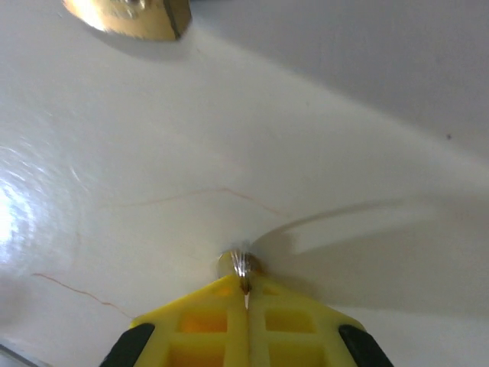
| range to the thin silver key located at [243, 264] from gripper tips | 0.009 meters |
